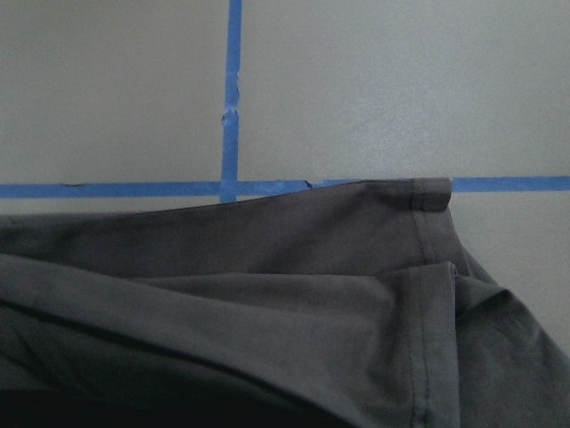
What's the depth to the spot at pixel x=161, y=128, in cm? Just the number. 27.2
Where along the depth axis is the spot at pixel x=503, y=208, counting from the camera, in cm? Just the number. 24.4
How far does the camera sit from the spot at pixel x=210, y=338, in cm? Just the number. 22.0
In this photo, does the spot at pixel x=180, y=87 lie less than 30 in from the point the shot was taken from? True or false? True.
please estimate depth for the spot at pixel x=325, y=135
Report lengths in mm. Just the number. 269
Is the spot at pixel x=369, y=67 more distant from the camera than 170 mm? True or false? True.
